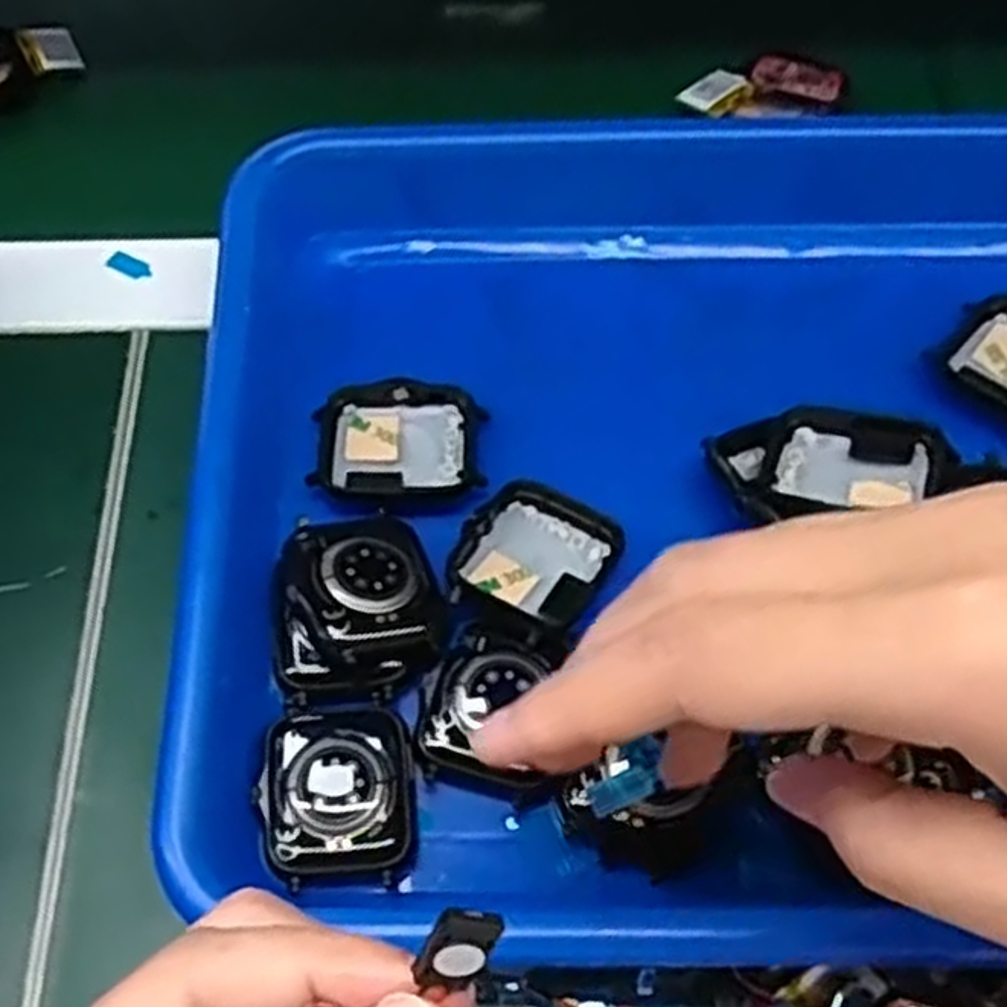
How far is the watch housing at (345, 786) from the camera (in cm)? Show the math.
Edges: (336, 712), (336, 878)
Physical span ≈ 4.0 cm
Span in the image = 878 - 712 = 166 px
Focal length ≈ 1150 px
Depth = focal length · physical span / span in the image = 1150 · 4.0 / 166 = 27.7 cm
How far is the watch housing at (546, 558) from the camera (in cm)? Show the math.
Edges: (464, 525), (602, 584)
Physical span ≈ 3.9 cm
Span in the image = √((602 - 464)² + (584 - 525)²) = 150 px
Depth = focal length · physical span / span in the image = 1150 · 3.9 / 150 = 29.9 cm
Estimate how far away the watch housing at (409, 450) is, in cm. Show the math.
Edges: (315, 417), (487, 417)
Physical span ≈ 4.8 cm
Span in the image = 487 - 315 = 172 px
Depth = focal length · physical span / span in the image = 1150 · 4.8 / 172 = 32.1 cm
